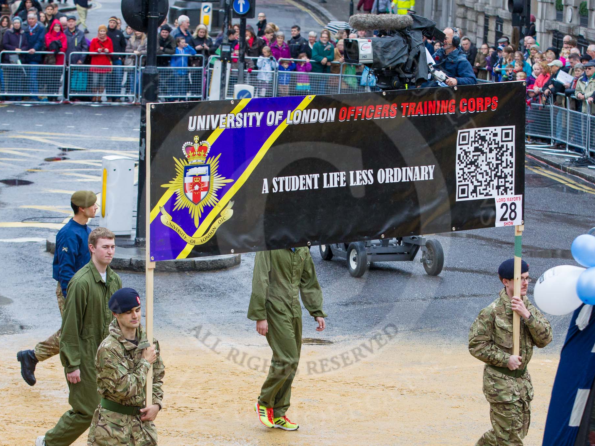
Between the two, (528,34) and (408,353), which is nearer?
(408,353)

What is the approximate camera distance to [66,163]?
3418 centimetres

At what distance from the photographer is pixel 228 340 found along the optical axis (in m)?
18.1

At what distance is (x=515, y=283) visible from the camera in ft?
39.8

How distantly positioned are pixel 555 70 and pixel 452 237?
14.5 meters

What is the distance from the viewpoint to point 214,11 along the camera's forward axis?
233ft

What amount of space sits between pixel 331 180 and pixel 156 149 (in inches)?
63.9

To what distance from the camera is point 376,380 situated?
1613 centimetres

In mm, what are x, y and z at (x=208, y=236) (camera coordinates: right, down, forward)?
(-554, 81, 11327)

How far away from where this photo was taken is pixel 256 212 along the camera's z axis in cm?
1166

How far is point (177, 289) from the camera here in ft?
70.6

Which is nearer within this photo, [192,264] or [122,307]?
[122,307]

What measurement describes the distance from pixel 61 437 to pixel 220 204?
6.55ft

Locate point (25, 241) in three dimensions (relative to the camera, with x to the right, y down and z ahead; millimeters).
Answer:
(-3697, 249, 24792)

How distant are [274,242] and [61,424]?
1.86 meters

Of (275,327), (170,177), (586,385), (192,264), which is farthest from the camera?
(192,264)

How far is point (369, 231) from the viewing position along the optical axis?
12368 mm

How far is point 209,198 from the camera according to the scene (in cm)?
1126

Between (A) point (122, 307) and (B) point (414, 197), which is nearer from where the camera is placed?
(A) point (122, 307)

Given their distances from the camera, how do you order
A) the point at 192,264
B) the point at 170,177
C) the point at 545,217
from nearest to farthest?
the point at 170,177, the point at 192,264, the point at 545,217

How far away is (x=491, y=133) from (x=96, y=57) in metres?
35.1

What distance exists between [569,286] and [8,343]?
8.64 m

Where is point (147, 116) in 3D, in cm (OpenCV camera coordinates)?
(-87, -62, 1053)
